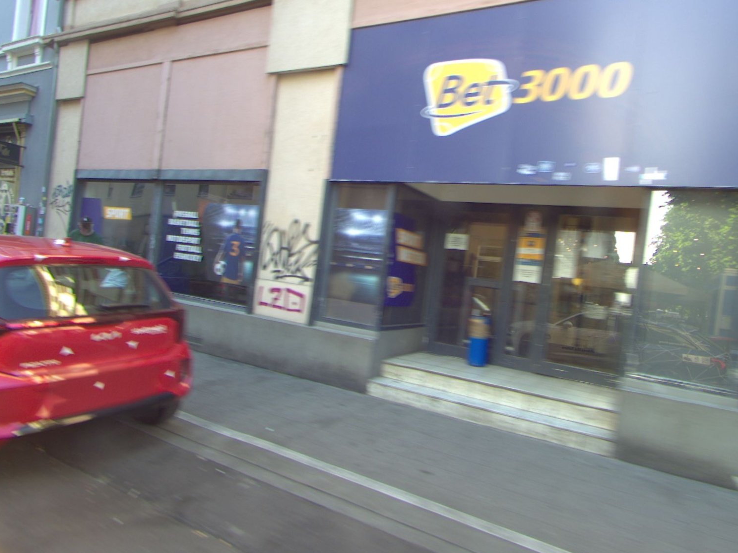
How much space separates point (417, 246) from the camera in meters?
6.52

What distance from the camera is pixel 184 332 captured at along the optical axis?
4.14 metres

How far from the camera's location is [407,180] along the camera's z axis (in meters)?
5.63

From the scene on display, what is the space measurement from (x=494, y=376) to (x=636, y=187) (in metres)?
2.56

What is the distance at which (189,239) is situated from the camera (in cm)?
767

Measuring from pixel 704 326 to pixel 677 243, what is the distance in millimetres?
780

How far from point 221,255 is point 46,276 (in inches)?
150

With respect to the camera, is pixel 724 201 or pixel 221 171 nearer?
pixel 724 201

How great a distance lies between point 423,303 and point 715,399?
3705 mm

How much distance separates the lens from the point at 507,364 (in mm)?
6280

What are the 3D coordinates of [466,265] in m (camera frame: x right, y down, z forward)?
(2.29, -0.24, 11.25)

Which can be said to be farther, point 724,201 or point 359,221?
point 359,221

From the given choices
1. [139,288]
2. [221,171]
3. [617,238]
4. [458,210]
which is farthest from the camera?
[617,238]

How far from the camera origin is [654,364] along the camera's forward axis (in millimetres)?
4497

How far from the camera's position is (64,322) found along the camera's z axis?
327cm

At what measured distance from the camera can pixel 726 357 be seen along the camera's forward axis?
4.20 m

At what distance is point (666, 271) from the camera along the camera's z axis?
448 cm

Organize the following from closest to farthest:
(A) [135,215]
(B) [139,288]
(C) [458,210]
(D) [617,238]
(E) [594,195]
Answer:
(B) [139,288] < (E) [594,195] < (C) [458,210] < (A) [135,215] < (D) [617,238]

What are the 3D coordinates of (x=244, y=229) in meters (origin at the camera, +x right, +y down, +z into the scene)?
(-1.78, -0.64, 7.12)

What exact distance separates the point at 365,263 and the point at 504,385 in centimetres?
214

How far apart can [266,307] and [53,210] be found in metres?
5.80

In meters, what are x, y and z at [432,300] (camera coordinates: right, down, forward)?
(0.92, 0.33, 6.94)

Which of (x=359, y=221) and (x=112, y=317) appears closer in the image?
(x=112, y=317)
